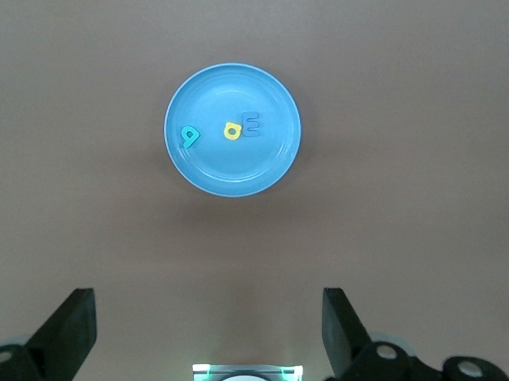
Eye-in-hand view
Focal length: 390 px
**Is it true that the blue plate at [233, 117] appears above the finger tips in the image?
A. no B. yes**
B.

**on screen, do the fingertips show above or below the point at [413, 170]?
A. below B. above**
A.

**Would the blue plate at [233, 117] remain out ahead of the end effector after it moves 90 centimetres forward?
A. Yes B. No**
B.

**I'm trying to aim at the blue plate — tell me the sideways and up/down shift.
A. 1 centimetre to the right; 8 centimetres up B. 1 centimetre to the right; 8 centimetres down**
A.

